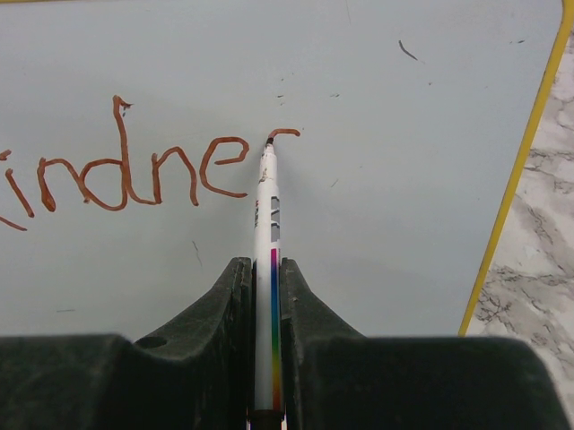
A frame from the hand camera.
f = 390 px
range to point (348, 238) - 9.3 inches
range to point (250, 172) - 8.0 inches
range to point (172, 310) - 9.7 inches
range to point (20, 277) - 8.6 inches
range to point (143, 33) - 6.3 inches
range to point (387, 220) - 9.1 inches
